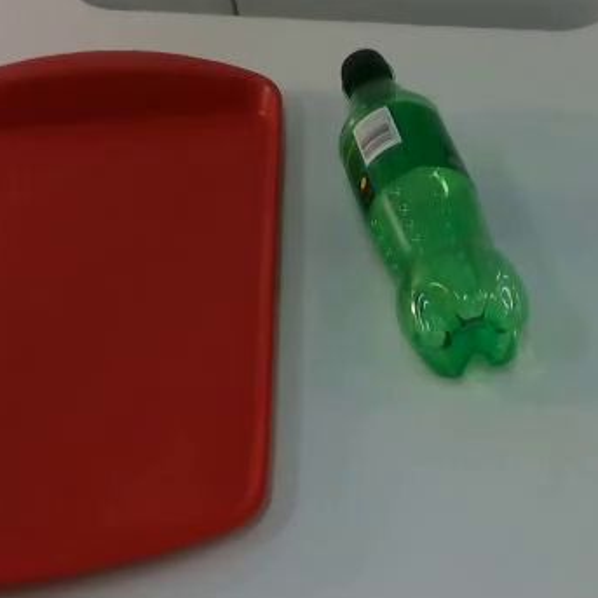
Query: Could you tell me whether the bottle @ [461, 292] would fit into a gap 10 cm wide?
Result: yes
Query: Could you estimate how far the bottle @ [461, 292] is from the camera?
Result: That's 48.8 cm.
